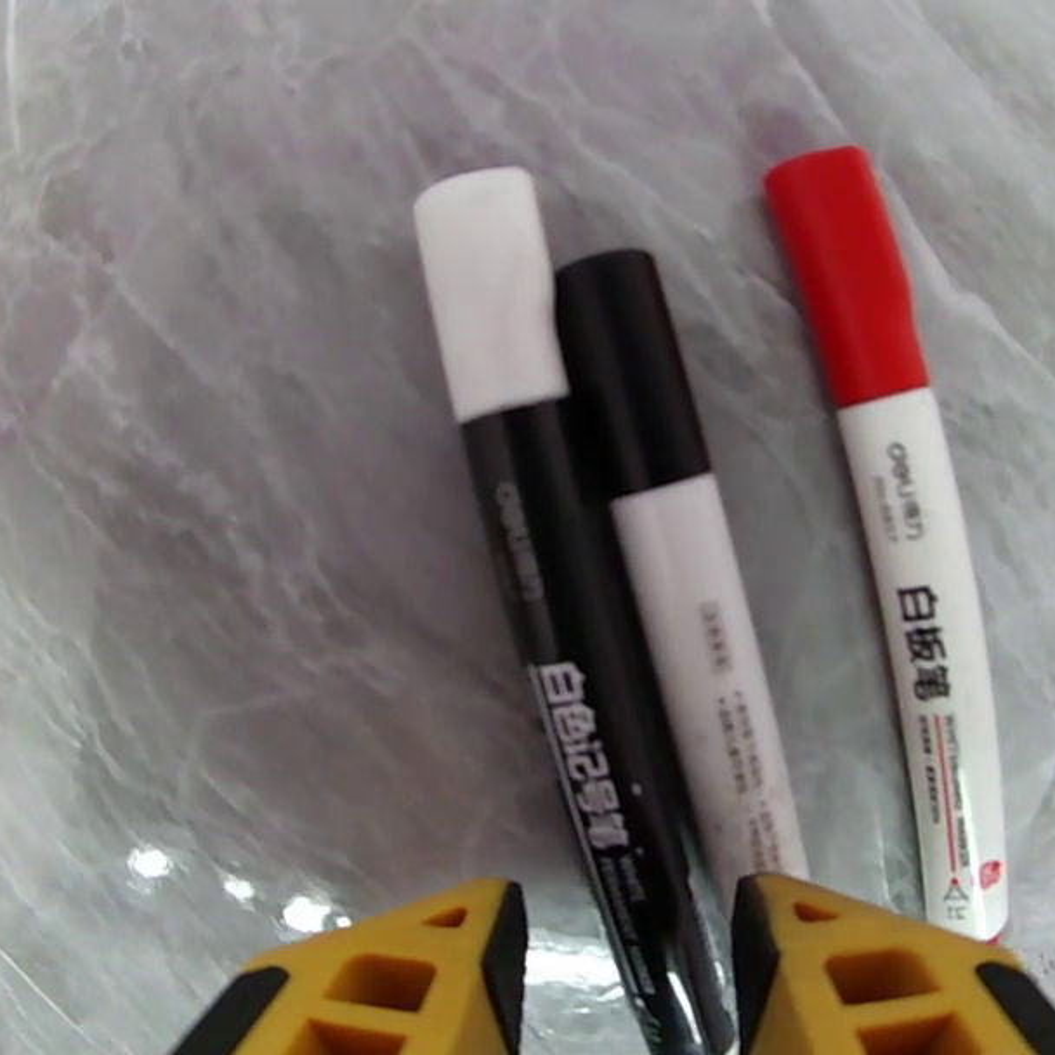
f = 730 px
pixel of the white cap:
(488, 287)
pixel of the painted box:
not visible
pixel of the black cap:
(627, 373)
